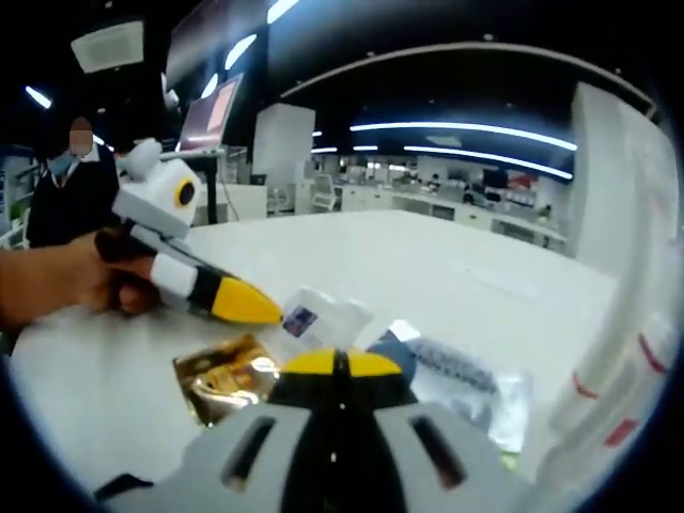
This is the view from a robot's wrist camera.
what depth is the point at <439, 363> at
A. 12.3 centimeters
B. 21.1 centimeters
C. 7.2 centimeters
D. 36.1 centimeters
A
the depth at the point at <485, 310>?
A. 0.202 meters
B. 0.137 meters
A
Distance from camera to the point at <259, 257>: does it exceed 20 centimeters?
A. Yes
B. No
A
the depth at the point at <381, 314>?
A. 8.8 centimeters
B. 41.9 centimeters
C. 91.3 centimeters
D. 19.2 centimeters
D
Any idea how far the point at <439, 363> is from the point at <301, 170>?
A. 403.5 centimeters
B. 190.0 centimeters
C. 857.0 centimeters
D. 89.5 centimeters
A
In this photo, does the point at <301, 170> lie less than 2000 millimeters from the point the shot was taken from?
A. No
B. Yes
A
